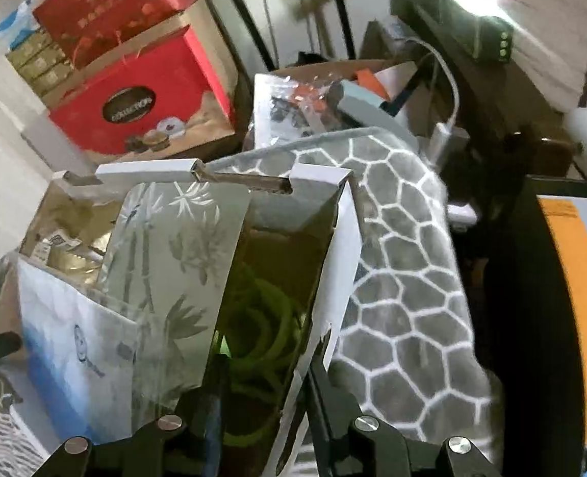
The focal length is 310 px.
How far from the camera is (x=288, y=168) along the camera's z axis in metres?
0.251

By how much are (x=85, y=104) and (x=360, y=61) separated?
1.808 feet

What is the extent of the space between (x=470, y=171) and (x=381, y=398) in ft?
1.058

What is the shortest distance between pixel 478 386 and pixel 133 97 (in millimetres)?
632

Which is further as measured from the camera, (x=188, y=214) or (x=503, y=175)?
(x=503, y=175)

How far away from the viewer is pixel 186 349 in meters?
0.109

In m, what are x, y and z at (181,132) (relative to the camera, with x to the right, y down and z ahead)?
(-0.219, -0.220, 0.585)

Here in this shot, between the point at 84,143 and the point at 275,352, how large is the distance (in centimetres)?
65.9

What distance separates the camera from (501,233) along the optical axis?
186 mm

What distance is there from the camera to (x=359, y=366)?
157 millimetres

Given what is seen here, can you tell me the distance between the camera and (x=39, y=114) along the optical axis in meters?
0.501

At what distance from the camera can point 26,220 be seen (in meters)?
0.450

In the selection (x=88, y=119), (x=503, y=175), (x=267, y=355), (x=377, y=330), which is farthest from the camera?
(x=88, y=119)

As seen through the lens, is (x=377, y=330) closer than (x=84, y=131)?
Yes

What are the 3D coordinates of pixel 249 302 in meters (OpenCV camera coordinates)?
(-0.017, 0.025, 0.120)

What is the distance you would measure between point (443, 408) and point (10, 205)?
0.689 m

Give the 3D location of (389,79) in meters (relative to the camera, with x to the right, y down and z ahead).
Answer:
(0.198, -0.326, 0.559)

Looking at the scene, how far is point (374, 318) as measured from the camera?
0.171m

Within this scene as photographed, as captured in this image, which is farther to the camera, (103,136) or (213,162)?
(103,136)

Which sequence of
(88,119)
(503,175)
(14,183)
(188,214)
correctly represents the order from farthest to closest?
(88,119) → (14,183) → (503,175) → (188,214)

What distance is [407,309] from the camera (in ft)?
0.556

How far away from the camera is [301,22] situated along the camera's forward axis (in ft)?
2.593

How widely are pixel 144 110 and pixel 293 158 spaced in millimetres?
426
